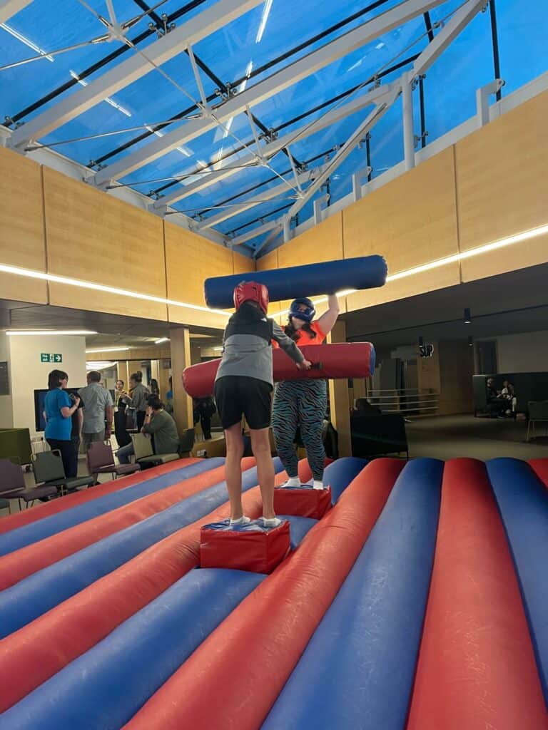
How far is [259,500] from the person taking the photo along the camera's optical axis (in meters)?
3.26

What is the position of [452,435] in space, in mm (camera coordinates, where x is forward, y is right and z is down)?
(9945, 3893, 1537)

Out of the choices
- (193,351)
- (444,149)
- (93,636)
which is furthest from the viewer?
(193,351)

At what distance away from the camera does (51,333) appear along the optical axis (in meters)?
8.34

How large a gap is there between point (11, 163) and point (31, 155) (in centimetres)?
86

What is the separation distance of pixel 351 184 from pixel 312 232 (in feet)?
3.64

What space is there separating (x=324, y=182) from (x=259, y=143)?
1.81m

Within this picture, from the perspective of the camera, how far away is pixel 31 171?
418 cm

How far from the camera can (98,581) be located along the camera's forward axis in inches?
78.6

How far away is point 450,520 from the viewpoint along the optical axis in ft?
8.57

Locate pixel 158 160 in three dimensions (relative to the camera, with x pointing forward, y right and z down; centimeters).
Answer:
(556, -141, -251)

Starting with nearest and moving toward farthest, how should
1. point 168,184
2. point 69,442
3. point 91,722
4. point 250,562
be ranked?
point 91,722 → point 250,562 → point 69,442 → point 168,184

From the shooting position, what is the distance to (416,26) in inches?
187

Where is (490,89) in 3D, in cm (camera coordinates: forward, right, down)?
(403, 192, -244)

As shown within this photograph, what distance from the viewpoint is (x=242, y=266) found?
7844 millimetres

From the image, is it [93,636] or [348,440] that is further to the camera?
[348,440]

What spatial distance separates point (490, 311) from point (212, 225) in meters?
4.67

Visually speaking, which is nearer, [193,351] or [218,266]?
[218,266]

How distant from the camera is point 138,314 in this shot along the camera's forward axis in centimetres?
551

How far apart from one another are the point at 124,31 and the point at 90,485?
4.16m

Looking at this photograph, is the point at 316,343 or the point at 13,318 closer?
the point at 316,343

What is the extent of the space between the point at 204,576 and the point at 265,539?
317 mm

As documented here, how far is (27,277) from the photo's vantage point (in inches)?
164
